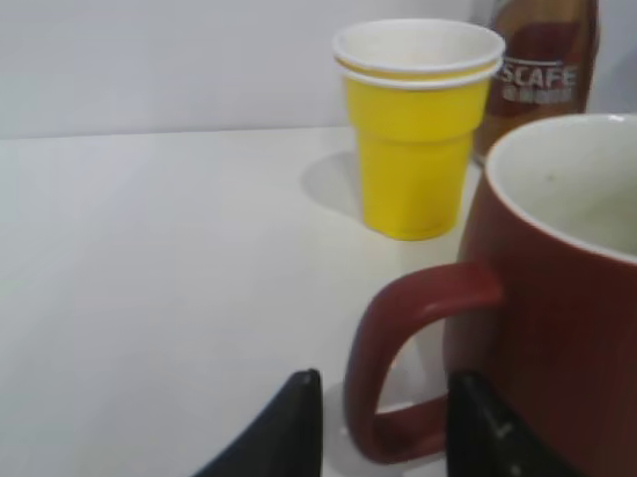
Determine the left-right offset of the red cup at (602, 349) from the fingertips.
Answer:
right 4.4 cm
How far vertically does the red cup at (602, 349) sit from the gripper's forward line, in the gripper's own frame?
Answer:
up 1.7 cm
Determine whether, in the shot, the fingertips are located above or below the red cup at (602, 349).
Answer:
below
